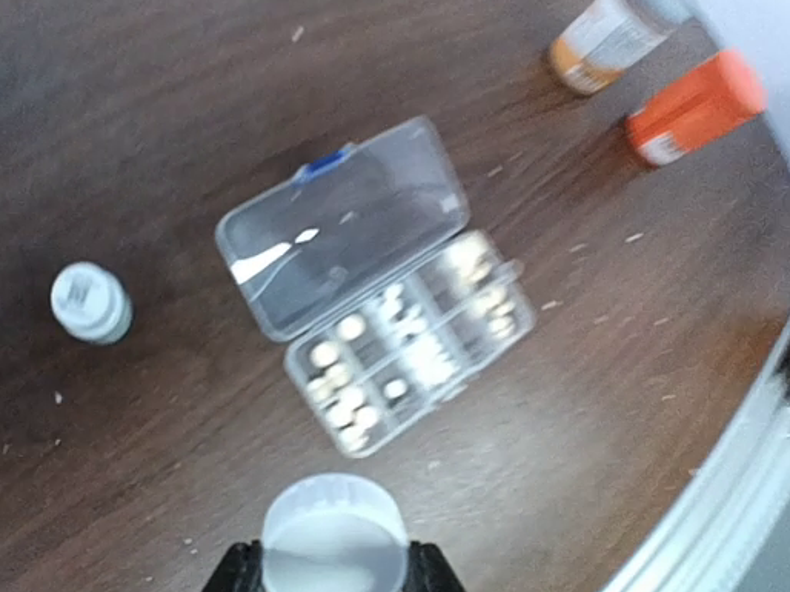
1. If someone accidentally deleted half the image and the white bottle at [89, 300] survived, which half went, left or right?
right
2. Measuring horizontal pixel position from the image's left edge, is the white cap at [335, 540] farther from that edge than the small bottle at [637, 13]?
no
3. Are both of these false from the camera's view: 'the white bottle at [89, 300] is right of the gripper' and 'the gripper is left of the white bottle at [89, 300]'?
yes
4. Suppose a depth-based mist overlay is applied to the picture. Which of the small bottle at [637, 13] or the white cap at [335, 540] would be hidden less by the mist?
the white cap
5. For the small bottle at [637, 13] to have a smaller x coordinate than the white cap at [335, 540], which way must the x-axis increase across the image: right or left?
left
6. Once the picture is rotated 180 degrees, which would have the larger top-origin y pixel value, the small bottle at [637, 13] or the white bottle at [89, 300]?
the small bottle
